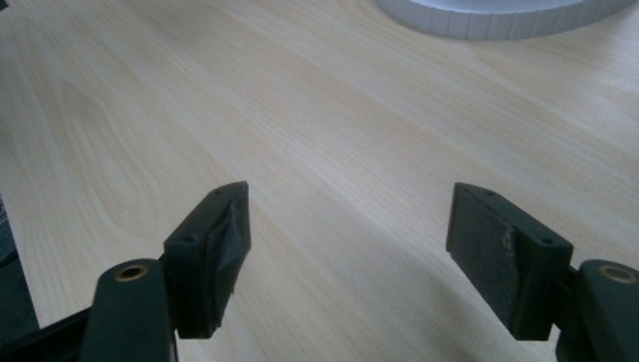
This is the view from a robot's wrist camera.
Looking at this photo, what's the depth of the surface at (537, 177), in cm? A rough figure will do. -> 13 centimetres.
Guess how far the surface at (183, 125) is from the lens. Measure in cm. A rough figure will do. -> 20 centimetres.
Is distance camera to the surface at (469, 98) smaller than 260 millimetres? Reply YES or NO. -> YES.
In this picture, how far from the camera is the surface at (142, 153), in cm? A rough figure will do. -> 19 centimetres.
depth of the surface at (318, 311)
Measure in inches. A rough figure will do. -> 5 inches.
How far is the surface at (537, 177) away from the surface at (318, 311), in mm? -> 104 millimetres.
